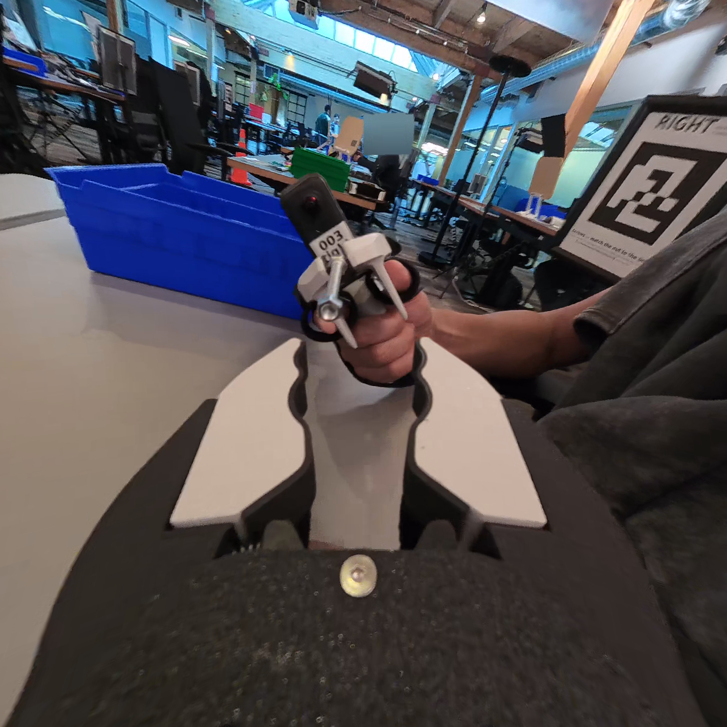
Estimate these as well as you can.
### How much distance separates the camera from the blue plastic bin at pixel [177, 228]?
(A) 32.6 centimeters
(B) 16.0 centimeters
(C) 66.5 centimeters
A

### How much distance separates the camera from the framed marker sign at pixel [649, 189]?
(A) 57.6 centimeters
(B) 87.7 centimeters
A

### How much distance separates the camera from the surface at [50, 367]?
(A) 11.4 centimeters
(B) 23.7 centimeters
B

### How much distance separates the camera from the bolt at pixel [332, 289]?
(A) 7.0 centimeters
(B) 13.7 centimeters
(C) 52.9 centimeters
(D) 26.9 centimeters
B

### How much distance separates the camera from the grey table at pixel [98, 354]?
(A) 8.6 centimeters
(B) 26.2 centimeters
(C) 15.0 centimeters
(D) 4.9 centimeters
B

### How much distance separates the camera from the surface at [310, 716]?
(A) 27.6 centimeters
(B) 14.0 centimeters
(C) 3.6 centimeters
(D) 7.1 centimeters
C

